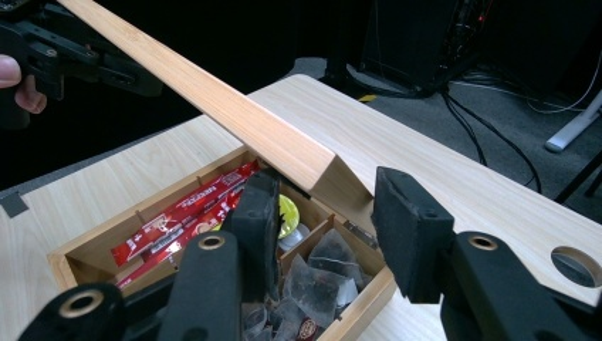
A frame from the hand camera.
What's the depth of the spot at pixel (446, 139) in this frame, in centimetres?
The spot at pixel (446, 139) sits 148.3 cm from the camera.
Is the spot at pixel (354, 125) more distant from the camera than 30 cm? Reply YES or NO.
YES.
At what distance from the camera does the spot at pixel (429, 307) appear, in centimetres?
From the viewpoint of this photo, the spot at pixel (429, 307) is 31.3 cm away.
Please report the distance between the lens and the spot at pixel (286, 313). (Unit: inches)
The spot at pixel (286, 313) has a depth from the camera of 10.6 in.
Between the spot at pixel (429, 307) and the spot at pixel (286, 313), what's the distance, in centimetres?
Taking depth into account, the spot at pixel (429, 307) and the spot at pixel (286, 313) are 15.2 cm apart.
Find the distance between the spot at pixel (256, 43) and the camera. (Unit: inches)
The distance from the camera to the spot at pixel (256, 43) is 45.3 in.
